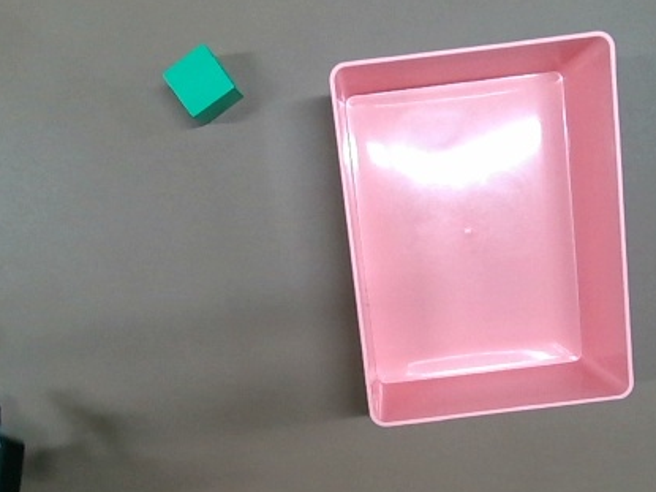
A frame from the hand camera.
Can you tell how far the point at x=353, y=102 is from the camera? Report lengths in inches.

24.6

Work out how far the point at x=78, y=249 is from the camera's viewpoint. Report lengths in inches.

25.7

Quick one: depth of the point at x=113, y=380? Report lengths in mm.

660

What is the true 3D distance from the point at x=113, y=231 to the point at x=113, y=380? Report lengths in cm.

16.0

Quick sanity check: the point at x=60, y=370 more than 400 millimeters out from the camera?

Yes

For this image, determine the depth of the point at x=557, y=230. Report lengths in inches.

24.5

